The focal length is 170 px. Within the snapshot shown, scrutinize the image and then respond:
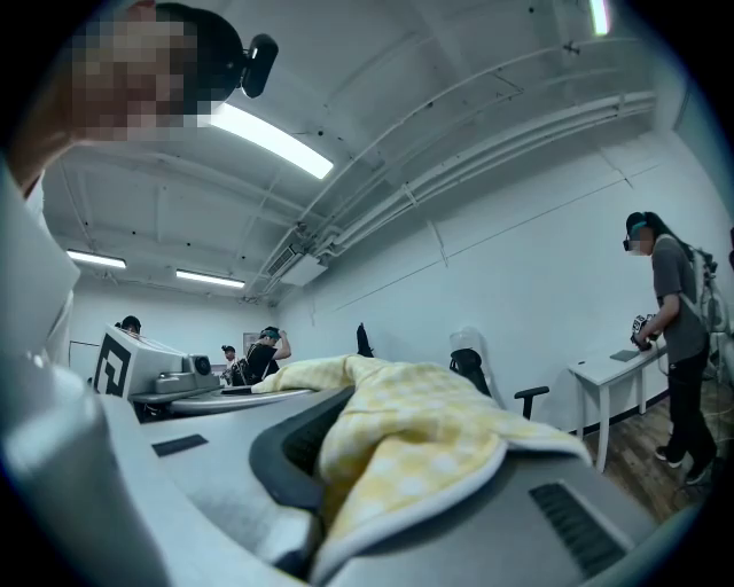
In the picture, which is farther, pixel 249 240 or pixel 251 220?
pixel 249 240

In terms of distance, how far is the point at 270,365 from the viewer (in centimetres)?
161.9

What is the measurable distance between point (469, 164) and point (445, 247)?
0.871 meters

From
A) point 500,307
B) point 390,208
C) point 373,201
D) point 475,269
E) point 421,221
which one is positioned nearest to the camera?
point 500,307

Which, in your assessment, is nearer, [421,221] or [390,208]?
[390,208]

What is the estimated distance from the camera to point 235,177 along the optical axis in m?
1.504

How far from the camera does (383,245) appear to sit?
2.346m

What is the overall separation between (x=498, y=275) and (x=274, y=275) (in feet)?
10.302

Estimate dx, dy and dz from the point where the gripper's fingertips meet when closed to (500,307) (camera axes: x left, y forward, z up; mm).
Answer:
(-1220, 1227, -35)

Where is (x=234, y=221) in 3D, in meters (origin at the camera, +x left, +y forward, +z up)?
(2.010, 2.110, 1.160)

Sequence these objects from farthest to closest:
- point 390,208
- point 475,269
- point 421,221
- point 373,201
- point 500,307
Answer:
point 373,201, point 421,221, point 390,208, point 475,269, point 500,307

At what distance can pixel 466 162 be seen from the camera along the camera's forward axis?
121.6 centimetres

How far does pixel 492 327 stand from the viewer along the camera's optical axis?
135.6 centimetres

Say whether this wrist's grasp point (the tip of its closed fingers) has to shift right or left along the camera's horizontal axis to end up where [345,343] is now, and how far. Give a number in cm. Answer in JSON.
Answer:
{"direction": "left", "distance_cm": 31.1}

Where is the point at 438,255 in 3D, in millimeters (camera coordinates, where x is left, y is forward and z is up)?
(-800, 1808, 480)

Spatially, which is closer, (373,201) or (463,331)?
(463,331)

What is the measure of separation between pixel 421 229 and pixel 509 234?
0.994 meters

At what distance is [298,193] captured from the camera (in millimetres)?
2069

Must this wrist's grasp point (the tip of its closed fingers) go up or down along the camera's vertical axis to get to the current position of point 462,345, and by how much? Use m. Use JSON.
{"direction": "down", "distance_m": 0.364}

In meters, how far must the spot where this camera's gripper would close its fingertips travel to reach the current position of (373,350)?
2.171

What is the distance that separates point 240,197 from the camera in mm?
1720

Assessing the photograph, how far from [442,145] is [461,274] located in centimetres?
173.5

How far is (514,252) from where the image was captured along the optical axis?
1290 mm

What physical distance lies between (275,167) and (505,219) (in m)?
2.623

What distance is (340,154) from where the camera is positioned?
171.2 centimetres

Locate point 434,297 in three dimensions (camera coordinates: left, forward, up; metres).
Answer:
(-0.721, 1.777, 0.006)

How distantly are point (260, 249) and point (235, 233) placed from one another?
552 millimetres
